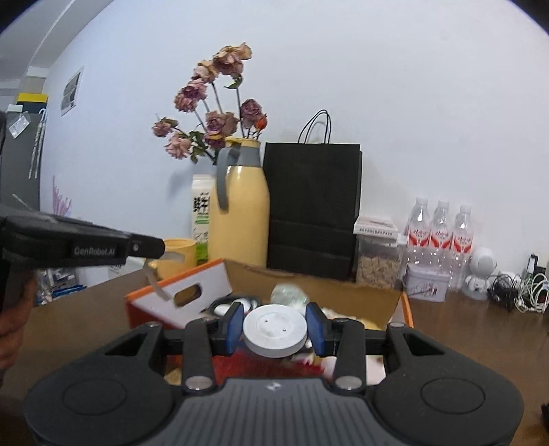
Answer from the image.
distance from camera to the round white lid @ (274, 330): 11.9 centimetres
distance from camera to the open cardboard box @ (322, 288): 40.5 centimetres
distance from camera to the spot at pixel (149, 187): 96.3 centimetres
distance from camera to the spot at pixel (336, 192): 57.0 centimetres
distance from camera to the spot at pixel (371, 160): 62.4 centimetres
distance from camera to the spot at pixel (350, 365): 6.4 centimetres
